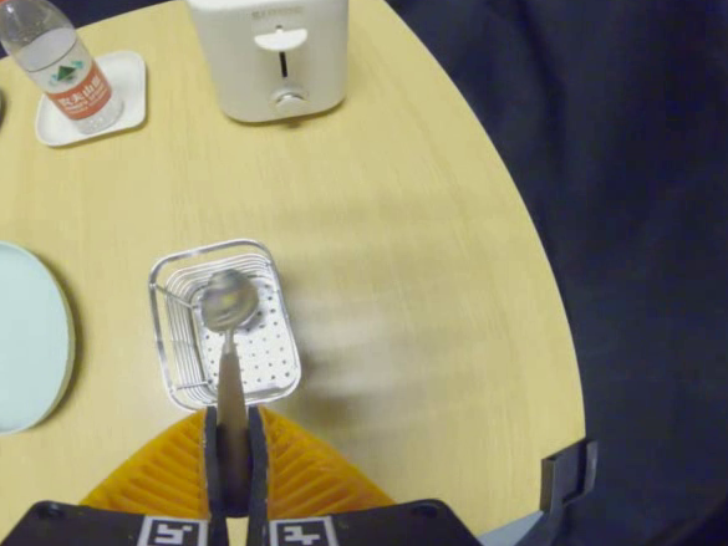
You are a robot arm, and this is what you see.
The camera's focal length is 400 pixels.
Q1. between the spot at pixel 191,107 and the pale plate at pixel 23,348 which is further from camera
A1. The spot at pixel 191,107

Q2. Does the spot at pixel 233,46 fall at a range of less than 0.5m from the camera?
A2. Yep

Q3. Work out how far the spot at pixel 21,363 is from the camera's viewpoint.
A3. 25.0cm

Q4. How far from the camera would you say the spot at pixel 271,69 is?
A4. 26.7cm

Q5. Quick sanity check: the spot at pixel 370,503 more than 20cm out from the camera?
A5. Nope

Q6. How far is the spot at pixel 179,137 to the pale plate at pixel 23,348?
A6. 28.2cm

